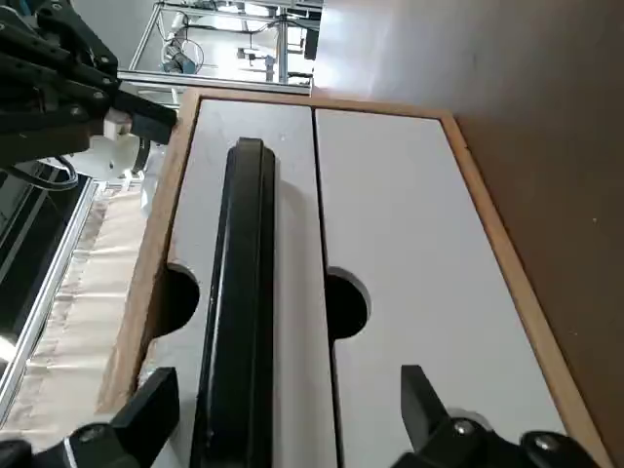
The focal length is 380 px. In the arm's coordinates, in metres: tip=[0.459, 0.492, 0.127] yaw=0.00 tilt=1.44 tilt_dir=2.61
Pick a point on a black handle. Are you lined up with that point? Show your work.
Black handle: at (233, 302)
Spot straight below the gripper: (583, 368)
Gap right in the image ~ 0.017 m, ignoring height (the point only appears left of the landing spot because of the viewpoint)
Gap up in the image ~ 0.022 m
Image right, in the arm's axes = (cos(yaw), sin(yaw)) = (cos(0.00), sin(0.00)) = (1.000, 0.000)
Image up, in the arm's axes = (-sin(yaw), cos(yaw)) = (0.000, 1.000)
Move = gap right * image right + gap up * image up = 0.017 * (1.000, 0.000) + 0.022 * (0.000, 1.000) = (0.017, 0.022) m
Target = tip + move = (0.459, 0.492) + (0.017, 0.022) = (0.476, 0.514) m
Distance to move = sqrt(0.017**2 + 0.022**2) = 0.028 m
Lined up (within 0.02 m)? 0.028 >= 0.02, so no
